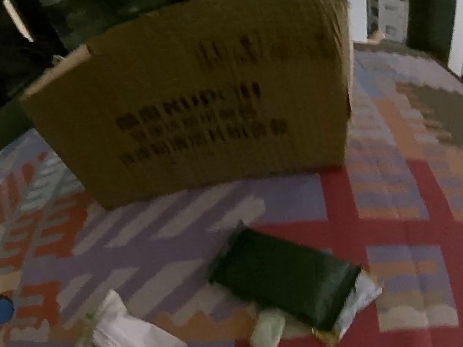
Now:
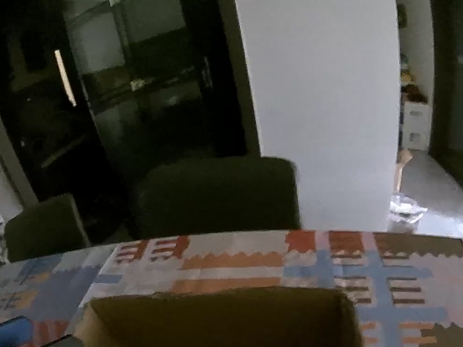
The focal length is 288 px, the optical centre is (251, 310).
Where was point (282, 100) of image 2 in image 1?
out of view
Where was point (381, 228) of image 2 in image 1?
hidden
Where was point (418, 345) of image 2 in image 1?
[395, 88]
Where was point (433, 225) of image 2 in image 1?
hidden
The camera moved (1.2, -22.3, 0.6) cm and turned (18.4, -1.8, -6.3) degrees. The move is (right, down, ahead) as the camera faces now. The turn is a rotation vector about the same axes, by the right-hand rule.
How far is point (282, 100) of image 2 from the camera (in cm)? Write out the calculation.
In image 1: out of view, so can't triangulate
Depth: about 90.4 cm
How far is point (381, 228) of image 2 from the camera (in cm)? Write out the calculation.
In image 1: hidden, so can't triangulate
Depth: about 131.1 cm
